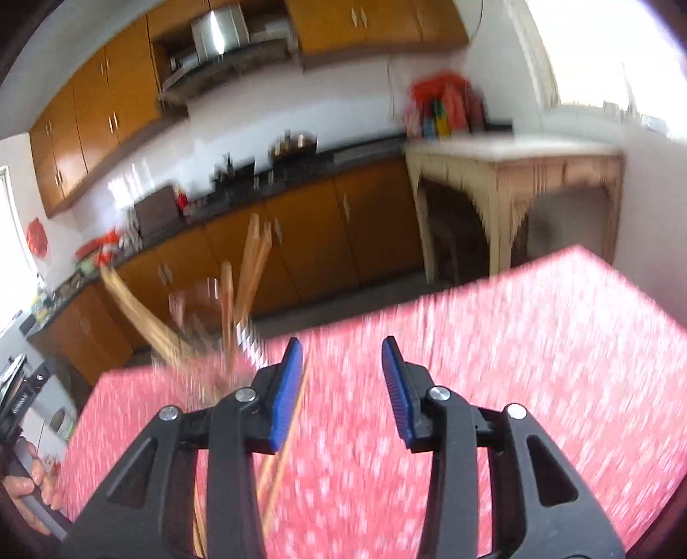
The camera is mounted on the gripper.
From where the camera is, is pixel x=156, y=247 the more distant one compared to the pale wooden side table at pixel x=515, y=172?
A: Yes
B: No
-> A
Which sits closer to the camera, pixel x=518, y=335 or pixel x=202, y=93, in this frame?
A: pixel x=518, y=335
B: pixel x=202, y=93
-> A
What distance is pixel x=251, y=215 from the camera at?
A: 127 centimetres
B: 59 centimetres
C: 276 centimetres
-> A
